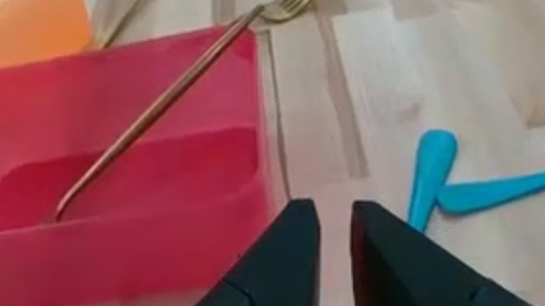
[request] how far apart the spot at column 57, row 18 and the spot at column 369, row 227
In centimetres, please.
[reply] 41.0 centimetres or so.
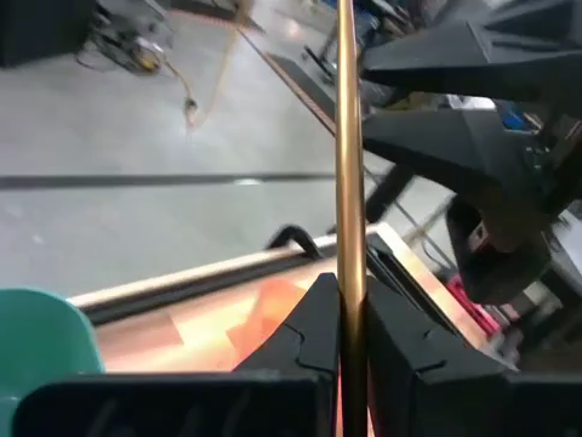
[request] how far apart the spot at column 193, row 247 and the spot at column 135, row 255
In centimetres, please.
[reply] 25.6 centimetres or so.
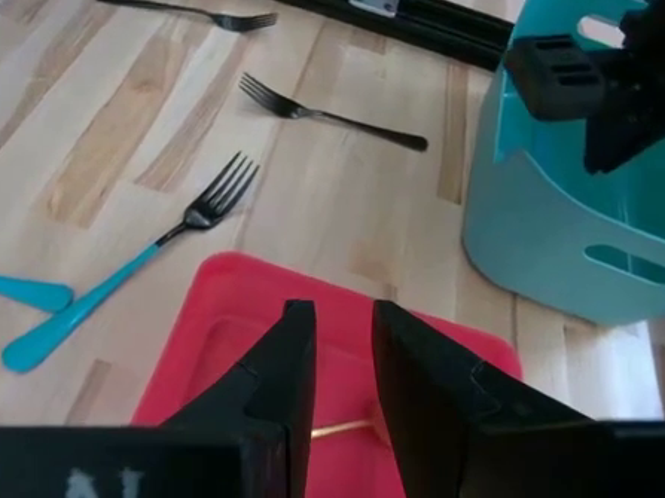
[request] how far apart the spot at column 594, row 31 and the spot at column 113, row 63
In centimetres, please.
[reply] 45.1 centimetres or so.
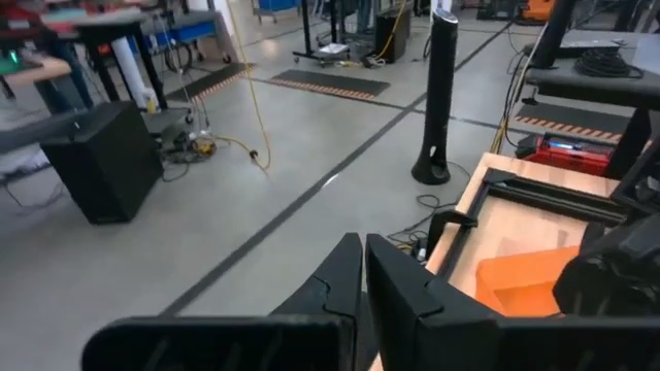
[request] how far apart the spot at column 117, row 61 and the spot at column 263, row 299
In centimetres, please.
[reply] 258.2 centimetres or so.
